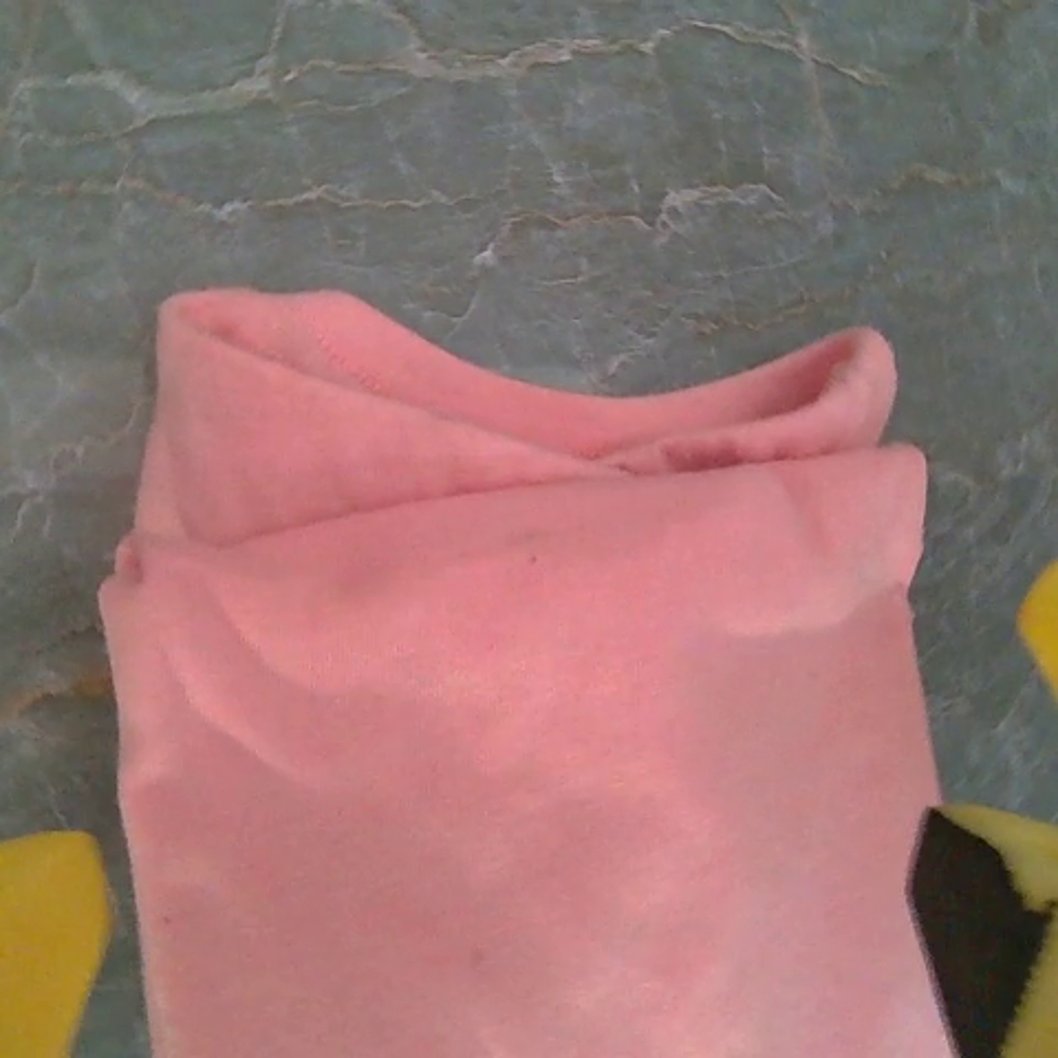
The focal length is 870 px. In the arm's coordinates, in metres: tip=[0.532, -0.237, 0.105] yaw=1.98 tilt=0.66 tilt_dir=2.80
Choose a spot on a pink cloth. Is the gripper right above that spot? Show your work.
Pink cloth: pixel (525, 739)
Spot straight below the gripper: (365, 760)
Gap right in the picture ≈ 0.026 m
Gap up in the picture ≈ 0.002 m
Picture right, in the arm's axes = (cos(yaw), sin(yaw)) = (cos(1.98), sin(1.98)) = (-0.398, 0.917)
Picture up, in the arm's axes = (-sin(yaw), cos(yaw)) = (-0.917, -0.398)
Move = gap right × picture right + gap up × picture up = 0.026 × (-0.398, 0.917) + 0.002 × (-0.917, -0.398) = (-0.012, 0.023) m
Target = tip + move = (0.532, -0.237) + (-0.012, 0.023) = (0.520, -0.214) m
Length of the move = √((-0.012)² + 0.023²) = 0.026 m
Lined up (within 0.02 m)? 0.026 ≥ 0.02, so no
